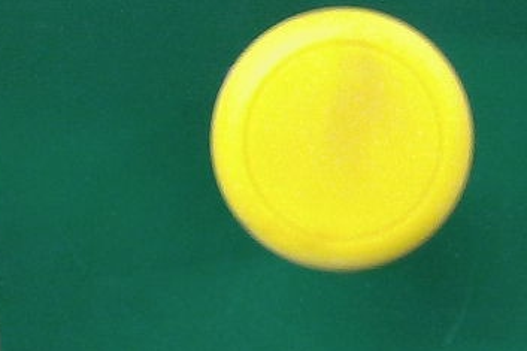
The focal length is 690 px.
Query: Quick one: is the yellow button at 342,126 under 110 mm wide? Return a boolean.
Result: true
Query: What's the range from the camera to the yellow button at 342,126, in mm?
Result: 136 mm
